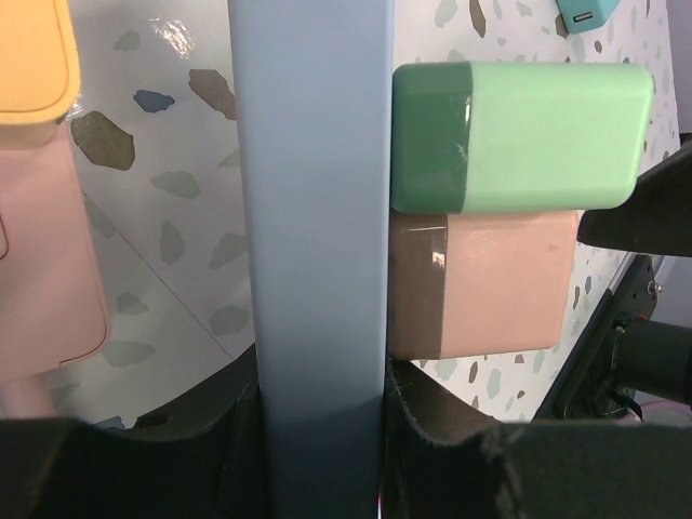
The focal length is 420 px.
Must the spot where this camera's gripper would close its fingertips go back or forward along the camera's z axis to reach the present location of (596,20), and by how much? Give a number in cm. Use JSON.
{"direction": "forward", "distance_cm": 13.6}

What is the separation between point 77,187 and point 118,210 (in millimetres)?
30

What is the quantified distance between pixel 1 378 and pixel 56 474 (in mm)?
90

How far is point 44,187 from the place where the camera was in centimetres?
9.8

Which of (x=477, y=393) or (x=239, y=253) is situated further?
(x=477, y=393)

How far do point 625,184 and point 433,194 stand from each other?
3.8cm

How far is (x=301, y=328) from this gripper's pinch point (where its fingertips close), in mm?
68

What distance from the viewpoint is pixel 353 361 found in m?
0.09

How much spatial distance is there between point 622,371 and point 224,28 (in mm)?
387

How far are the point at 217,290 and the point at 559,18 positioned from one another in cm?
29.1

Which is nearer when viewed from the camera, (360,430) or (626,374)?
(360,430)

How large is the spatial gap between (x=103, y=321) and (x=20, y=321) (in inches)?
0.68

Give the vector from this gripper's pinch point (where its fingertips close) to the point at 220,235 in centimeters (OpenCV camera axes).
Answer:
(-4.1, -3.5, 0.6)

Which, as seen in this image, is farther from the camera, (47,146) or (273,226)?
(47,146)

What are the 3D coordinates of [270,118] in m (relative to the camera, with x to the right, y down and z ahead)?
(-0.013, -0.024, 0.069)

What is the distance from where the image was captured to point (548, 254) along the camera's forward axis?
97mm

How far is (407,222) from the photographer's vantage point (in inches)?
3.58

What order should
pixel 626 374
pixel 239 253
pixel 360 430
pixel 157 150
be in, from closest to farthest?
1. pixel 360 430
2. pixel 157 150
3. pixel 239 253
4. pixel 626 374

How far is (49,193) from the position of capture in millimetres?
99

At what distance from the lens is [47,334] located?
102 mm

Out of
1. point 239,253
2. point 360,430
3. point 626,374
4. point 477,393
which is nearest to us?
point 360,430

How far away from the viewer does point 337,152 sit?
72 millimetres

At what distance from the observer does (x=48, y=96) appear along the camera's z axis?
0.209ft

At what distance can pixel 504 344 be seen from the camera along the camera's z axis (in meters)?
0.10

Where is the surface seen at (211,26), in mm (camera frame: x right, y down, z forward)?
(-49, -82, 144)

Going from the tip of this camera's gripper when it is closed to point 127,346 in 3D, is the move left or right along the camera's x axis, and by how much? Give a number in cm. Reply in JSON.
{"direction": "left", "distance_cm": 6.7}

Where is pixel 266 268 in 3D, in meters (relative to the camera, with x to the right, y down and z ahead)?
(-0.016, 0.001, 0.077)
